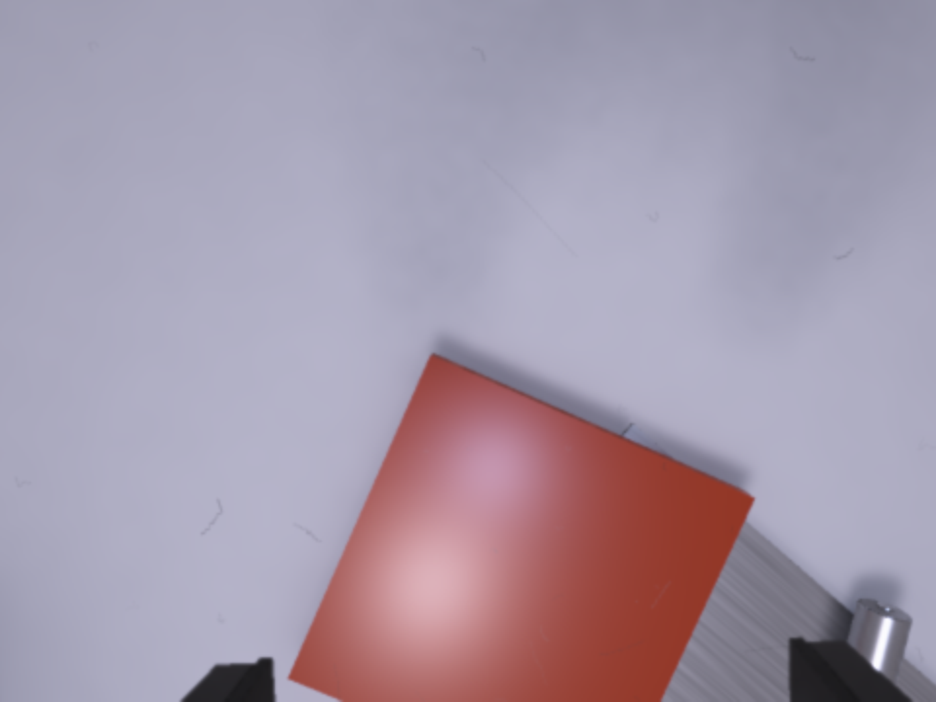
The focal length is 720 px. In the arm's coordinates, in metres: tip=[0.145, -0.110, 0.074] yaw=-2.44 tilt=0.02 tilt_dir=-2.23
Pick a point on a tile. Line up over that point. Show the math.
Tile: at (517, 558)
Going straight down, the gripper lands at: (522, 500)
Error right in the image ≈ -0.002 m
Error up in the image ≈ -0.016 m
Image right, in the arm's axes = (cos(yaw), sin(yaw)) = (cos(-2.44), sin(-2.44)) = (-0.764, -0.645)
Image up, in the arm's axes = (-sin(yaw), cos(yaw)) = (0.645, -0.764)
Move = error right * image right + error up * image up = -0.002 * (-0.764, -0.645) + (-0.016) * (0.645, -0.764) = (-0.009, 0.014) m
Goal = tip + move = (0.145, -0.110) + (-0.009, 0.014) = (0.136, -0.096) m
Distance to move = sqrt((-0.009)^2 + 0.014^2) = 0.017 m
Already lined up (within 0.02 m)? 0.017 < 0.02, so yes
